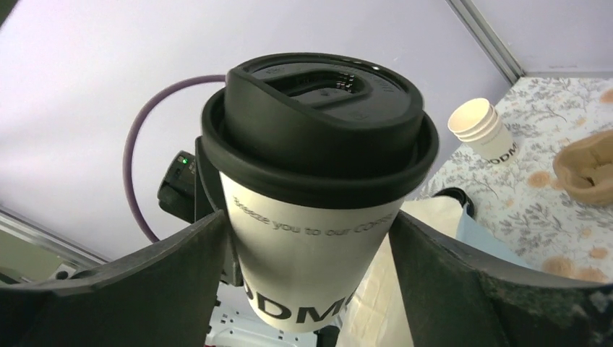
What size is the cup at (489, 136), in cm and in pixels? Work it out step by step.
Physical size ≈ 16.9 cm
Opposite edges: (459, 106), (513, 160)
Apparent size = √((513 − 459)² + (160 − 106)²) = 76 px
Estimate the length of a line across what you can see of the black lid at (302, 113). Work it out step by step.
Physical size ≈ 6.1 cm
Opposite edges: (225, 107), (421, 123)
Apparent size = √((421 − 225)² + (123 − 107)²) = 197 px
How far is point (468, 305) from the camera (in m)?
0.073
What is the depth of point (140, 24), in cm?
62.3
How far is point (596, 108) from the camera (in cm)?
58.7
